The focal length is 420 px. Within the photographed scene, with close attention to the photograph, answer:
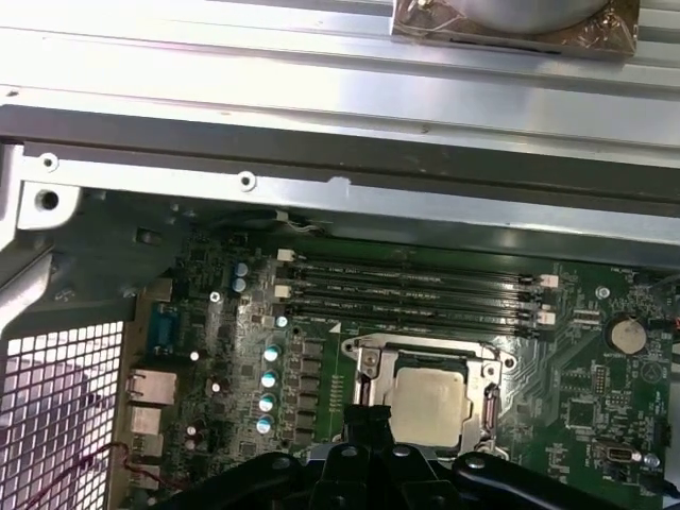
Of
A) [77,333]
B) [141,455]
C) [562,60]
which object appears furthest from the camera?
[562,60]

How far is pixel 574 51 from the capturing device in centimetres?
27.4

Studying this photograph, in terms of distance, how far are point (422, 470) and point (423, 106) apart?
23.7 centimetres

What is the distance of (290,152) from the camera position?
0.333 ft

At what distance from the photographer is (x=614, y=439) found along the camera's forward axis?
0.243 m

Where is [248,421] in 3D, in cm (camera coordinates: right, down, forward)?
(-5.2, 9.5, 24.6)

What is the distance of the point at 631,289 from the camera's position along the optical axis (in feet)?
0.813

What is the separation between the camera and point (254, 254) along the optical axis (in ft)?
0.825

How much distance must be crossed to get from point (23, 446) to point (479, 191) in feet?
0.581

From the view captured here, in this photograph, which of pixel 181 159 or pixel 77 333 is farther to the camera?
pixel 77 333

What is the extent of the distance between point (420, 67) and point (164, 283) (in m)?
0.212

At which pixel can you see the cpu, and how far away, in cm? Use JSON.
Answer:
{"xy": [430, 398], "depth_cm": 23.8}

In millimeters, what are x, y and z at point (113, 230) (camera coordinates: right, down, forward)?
(-78, -10, 146)

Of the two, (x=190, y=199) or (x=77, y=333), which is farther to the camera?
(x=77, y=333)

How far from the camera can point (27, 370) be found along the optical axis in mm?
149

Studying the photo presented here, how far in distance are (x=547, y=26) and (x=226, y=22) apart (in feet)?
0.688

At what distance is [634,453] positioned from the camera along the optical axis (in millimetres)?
231

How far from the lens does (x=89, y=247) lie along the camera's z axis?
13.6 centimetres
